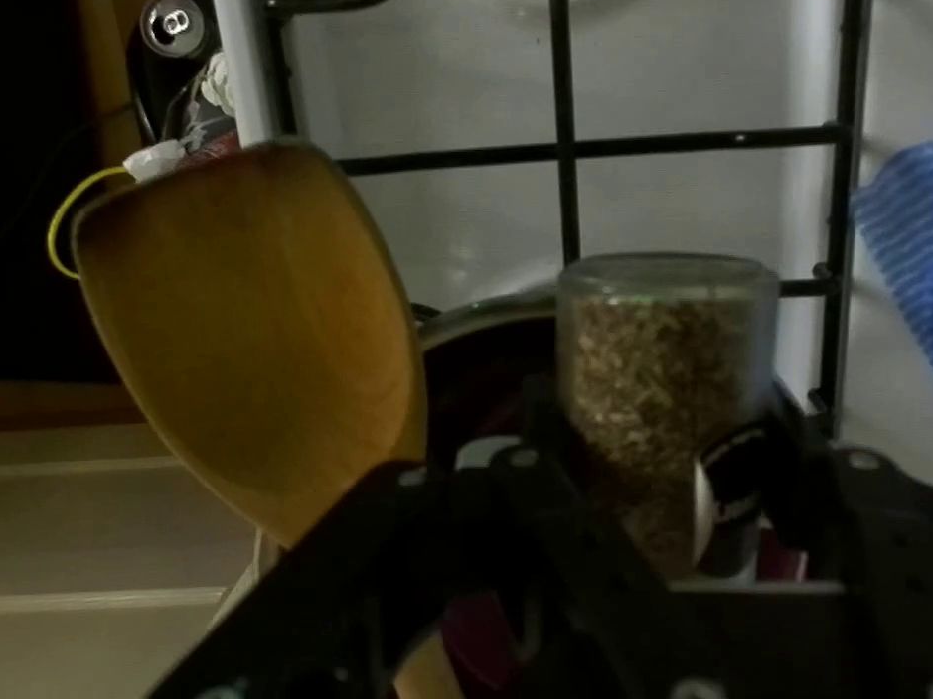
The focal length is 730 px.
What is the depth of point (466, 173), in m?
0.324
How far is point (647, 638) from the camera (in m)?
0.076
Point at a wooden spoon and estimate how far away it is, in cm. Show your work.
Position in the image: (259, 332)
Opposite edges: (138, 402), (395, 274)
Span in the image = √((395 - 138)² + (402 - 274)²) = 287 px
Physical span ≈ 6.8 cm
Depth = focal length × physical span / span in the image = 730 × 6.8 / 287 = 17.3 cm
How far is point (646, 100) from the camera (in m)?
0.312
